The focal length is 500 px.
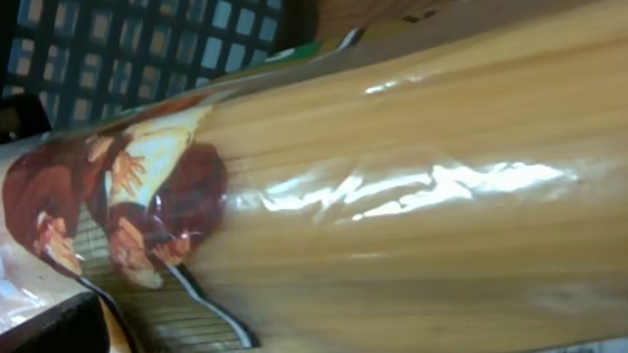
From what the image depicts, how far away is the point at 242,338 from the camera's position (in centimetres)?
8.8

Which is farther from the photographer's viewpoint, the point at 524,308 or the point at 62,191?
the point at 62,191

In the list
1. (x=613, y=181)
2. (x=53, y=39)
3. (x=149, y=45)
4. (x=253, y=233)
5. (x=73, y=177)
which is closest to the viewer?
(x=613, y=181)

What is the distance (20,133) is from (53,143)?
13.4 cm

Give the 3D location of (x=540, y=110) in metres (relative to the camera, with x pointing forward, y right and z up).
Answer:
(0.058, 0.027, 0.008)

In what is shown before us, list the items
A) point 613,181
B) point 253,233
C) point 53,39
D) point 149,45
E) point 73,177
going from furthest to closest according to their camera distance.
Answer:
point 149,45 > point 53,39 > point 73,177 > point 253,233 > point 613,181

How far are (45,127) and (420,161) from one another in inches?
8.27

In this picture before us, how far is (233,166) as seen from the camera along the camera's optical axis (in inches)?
3.08

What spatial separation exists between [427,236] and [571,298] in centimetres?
1.9

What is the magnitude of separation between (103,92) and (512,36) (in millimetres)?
403

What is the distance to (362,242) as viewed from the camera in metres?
0.068

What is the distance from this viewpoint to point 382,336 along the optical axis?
0.248 ft

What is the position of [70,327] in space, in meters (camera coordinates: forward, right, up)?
(0.089, -0.040, -0.025)

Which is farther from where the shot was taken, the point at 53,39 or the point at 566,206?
the point at 53,39

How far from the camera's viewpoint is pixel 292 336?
0.273 ft

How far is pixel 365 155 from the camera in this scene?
68 millimetres

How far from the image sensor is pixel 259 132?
3.06 inches

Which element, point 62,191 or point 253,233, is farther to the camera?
point 62,191

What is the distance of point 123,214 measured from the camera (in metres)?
0.088

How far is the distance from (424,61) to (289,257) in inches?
1.33

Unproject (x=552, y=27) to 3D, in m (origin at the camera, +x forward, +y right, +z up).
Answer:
(0.060, 0.030, 0.019)

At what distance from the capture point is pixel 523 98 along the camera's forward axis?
0.195 feet
